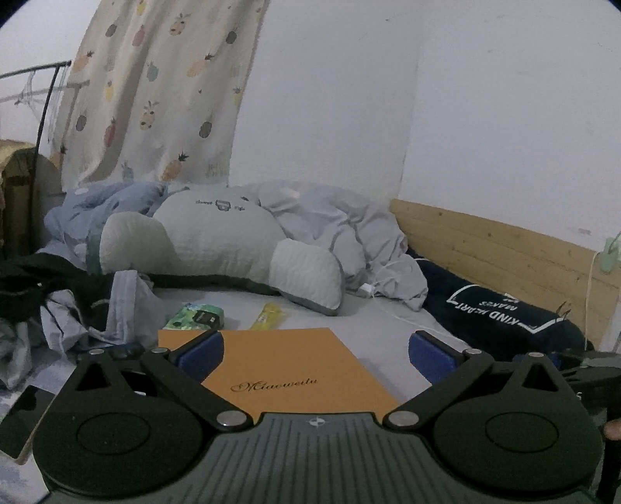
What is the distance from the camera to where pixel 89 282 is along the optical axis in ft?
1.48

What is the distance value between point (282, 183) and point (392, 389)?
1112mm

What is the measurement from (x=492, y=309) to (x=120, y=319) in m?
0.99

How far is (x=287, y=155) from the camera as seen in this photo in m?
1.49

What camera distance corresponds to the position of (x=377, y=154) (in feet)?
5.48

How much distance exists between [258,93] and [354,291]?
44.96 inches

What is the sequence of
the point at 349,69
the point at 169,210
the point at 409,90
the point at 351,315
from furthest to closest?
the point at 409,90, the point at 349,69, the point at 351,315, the point at 169,210

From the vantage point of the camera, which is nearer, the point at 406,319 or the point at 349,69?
the point at 406,319

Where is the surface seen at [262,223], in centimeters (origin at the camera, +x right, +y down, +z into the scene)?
(-18.3, -13.5, 89.1)

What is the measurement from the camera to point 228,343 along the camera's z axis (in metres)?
0.39

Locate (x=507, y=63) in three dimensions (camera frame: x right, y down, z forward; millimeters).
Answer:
(949, -1031, 966)

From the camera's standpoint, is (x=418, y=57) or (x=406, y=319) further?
(x=418, y=57)

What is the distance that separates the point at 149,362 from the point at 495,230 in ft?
4.29

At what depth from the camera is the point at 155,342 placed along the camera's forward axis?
1.605 feet

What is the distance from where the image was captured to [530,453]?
38 mm

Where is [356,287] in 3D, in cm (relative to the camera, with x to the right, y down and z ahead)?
(13.6, 8.3, 109.8)

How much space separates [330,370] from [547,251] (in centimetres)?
97.4

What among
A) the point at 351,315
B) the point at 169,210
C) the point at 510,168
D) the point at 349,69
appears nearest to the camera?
the point at 169,210

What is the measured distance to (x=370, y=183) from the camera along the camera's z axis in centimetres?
170.8

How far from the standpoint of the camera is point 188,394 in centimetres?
6.7

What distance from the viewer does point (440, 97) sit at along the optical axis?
1426 millimetres

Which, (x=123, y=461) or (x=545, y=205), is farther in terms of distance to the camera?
(x=545, y=205)

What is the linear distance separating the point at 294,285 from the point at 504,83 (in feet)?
4.58
